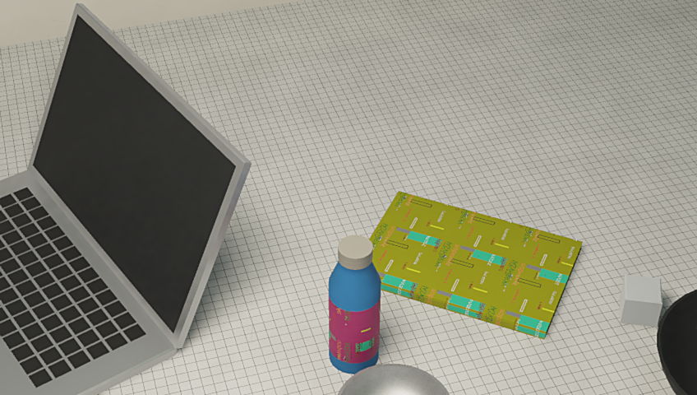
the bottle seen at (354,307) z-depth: 102.4 centimetres.
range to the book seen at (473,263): 118.1 centimetres.
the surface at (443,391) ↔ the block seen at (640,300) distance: 21.8 centimetres.
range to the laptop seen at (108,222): 116.8 centimetres.
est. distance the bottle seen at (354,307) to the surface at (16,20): 69.4 centimetres.
